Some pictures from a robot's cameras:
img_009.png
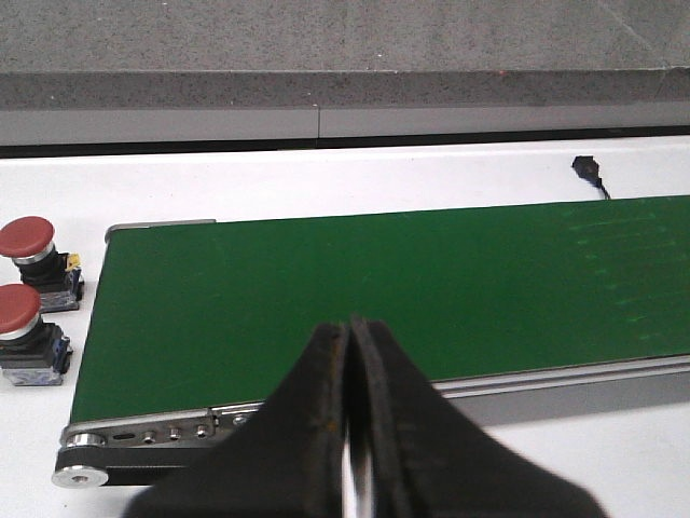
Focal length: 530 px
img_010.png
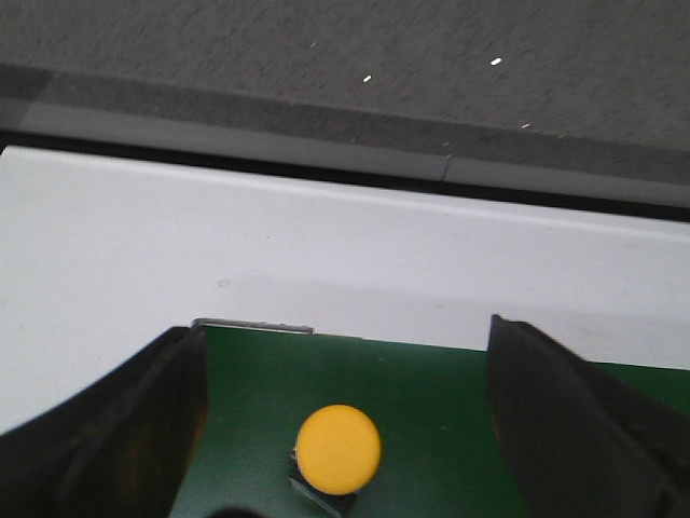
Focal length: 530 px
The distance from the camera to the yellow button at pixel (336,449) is 23.5 cm.
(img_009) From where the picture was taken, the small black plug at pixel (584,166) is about 57.9 cm away.
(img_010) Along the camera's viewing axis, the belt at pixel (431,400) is 32.5 cm out.
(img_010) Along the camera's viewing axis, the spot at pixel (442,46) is 43.5 cm out.
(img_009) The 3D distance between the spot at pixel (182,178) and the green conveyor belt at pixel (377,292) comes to 27.5 cm.
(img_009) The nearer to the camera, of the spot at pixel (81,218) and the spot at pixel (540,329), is the spot at pixel (540,329).
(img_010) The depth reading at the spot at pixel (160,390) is 8.9 cm.
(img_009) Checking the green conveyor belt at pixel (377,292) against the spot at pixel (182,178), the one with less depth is the green conveyor belt at pixel (377,292).
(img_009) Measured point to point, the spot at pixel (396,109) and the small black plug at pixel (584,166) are 21.5 cm apart.
